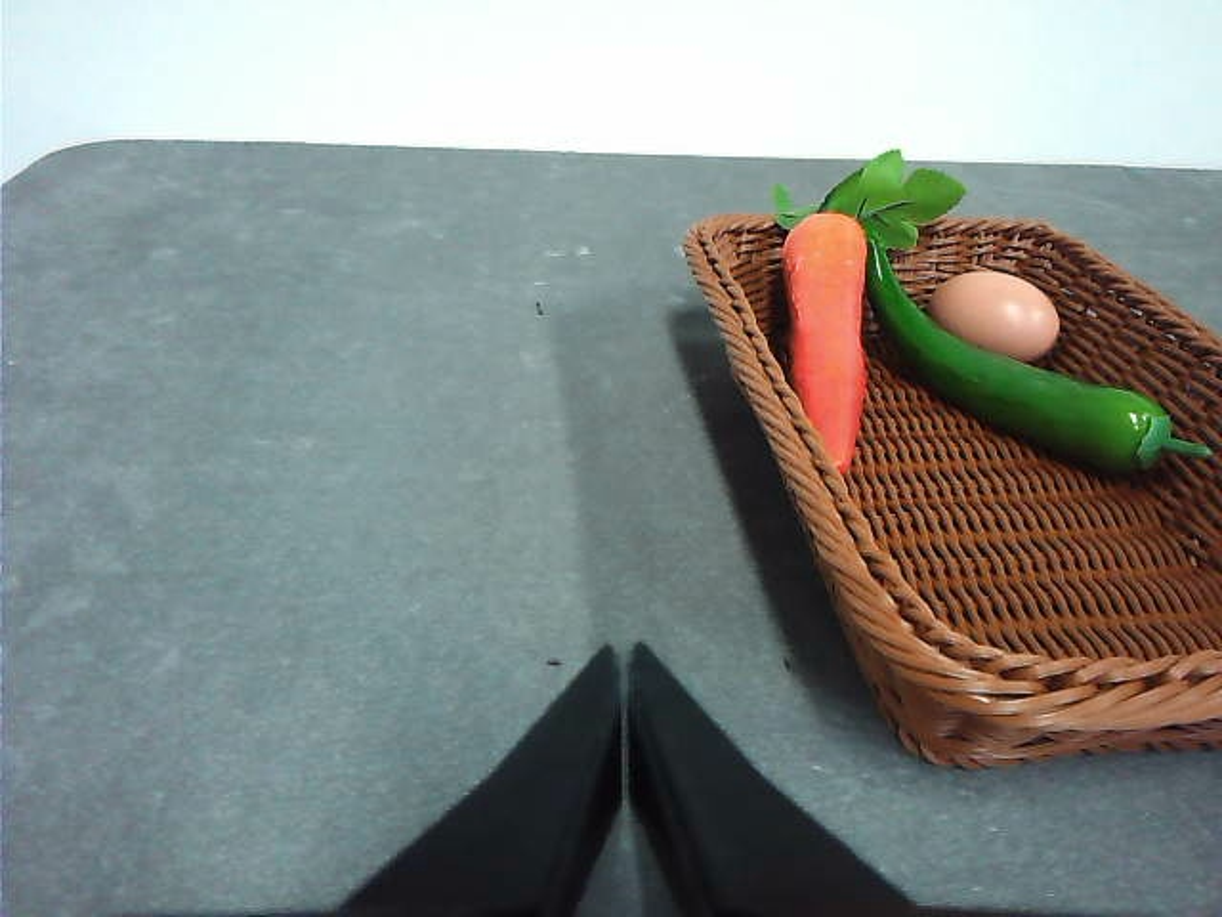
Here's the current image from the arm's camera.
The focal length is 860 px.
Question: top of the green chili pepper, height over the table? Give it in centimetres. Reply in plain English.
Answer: It reaches 4.7cm.

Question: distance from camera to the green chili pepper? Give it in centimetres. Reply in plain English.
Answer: I'd estimate 32.8cm.

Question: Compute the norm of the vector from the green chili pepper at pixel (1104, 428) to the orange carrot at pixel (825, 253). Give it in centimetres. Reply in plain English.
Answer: I get 13.2cm.

